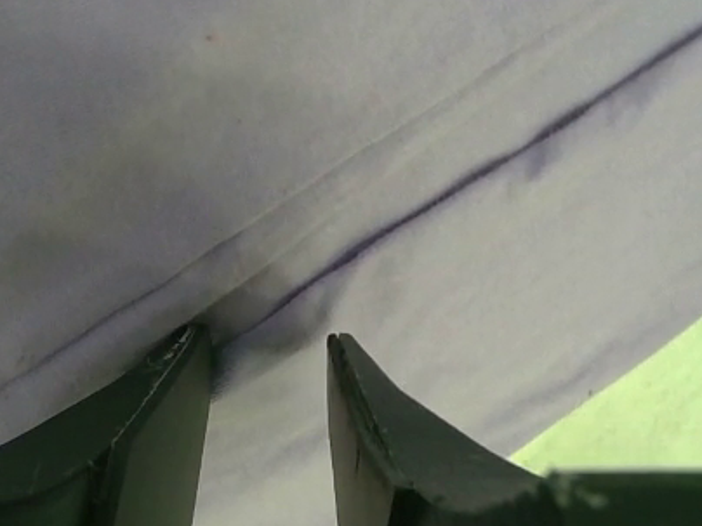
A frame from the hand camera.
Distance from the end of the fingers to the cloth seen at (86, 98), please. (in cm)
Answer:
Roughly 6.5 cm.
